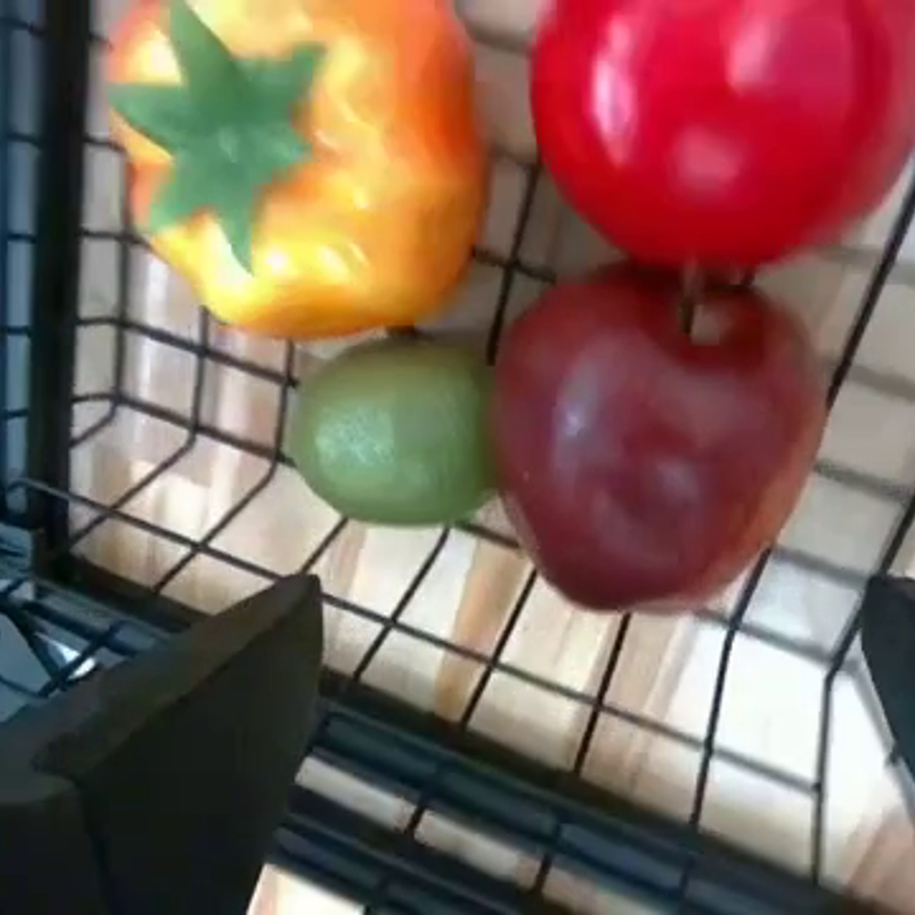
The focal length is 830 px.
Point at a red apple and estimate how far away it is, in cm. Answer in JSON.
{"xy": [659, 420], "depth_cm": 15.0}
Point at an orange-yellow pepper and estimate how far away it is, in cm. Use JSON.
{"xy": [298, 130], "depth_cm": 14.6}
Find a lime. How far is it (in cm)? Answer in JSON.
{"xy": [390, 423], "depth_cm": 18.4}
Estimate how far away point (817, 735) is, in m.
0.231
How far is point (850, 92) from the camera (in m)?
0.127
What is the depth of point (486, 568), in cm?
24.2
